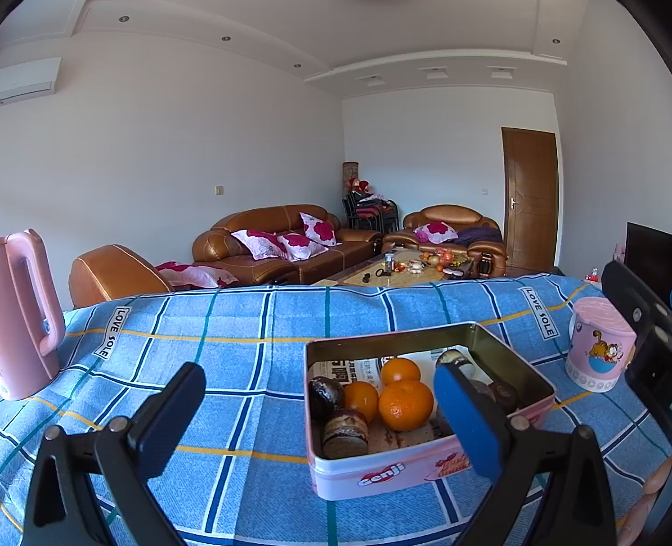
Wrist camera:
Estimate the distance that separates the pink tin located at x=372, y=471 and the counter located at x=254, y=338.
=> About 22.2 centimeters.
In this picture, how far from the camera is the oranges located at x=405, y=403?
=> Depth: 19.2 centimeters.
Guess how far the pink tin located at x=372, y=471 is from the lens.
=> About 13.1 centimeters.
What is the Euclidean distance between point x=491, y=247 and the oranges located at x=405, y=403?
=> approx 310.2 centimeters
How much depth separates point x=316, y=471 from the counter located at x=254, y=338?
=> Estimated 18.4 centimeters.
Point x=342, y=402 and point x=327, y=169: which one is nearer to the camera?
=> That would be point x=342, y=402.
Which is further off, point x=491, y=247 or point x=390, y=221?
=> My answer is point x=390, y=221.
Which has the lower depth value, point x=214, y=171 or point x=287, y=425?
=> Point x=287, y=425 is nearer the lens.
